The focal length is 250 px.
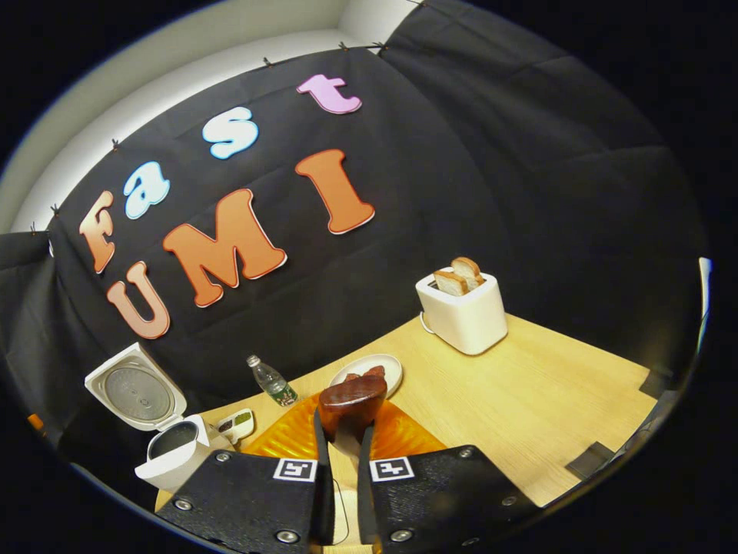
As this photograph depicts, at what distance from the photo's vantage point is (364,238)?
0.722 meters

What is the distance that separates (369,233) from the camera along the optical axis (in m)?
0.722

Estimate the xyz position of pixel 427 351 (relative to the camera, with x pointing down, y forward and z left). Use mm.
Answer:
(196, 547, -141)

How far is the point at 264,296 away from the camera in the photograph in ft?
2.251

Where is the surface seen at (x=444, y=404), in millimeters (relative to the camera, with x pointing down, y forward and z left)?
(249, 363, -140)

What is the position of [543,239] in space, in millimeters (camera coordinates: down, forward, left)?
(-139, 647, -578)

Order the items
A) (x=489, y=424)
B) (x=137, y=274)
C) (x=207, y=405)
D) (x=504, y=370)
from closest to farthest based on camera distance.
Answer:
(x=489, y=424) → (x=504, y=370) → (x=137, y=274) → (x=207, y=405)

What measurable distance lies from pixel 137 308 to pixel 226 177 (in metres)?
0.628

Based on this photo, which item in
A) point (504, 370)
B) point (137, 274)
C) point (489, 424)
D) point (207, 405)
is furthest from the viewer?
point (207, 405)

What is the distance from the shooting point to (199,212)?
1.979 feet

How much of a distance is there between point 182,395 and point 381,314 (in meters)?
0.634

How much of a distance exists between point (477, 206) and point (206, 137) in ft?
3.189

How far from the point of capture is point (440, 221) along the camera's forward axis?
0.758m

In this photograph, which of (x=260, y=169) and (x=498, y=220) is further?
(x=498, y=220)

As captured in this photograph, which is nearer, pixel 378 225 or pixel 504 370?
pixel 504 370

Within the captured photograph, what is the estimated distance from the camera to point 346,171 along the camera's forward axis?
2.250 feet

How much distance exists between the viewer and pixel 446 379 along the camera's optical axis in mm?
423

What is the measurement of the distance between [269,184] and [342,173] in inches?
8.78

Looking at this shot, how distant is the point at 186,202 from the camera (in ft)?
1.925

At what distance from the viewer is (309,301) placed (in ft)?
2.344

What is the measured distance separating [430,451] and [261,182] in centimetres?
77.2

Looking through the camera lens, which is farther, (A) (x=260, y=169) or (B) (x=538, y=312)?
(B) (x=538, y=312)

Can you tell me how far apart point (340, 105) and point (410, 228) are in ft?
1.853
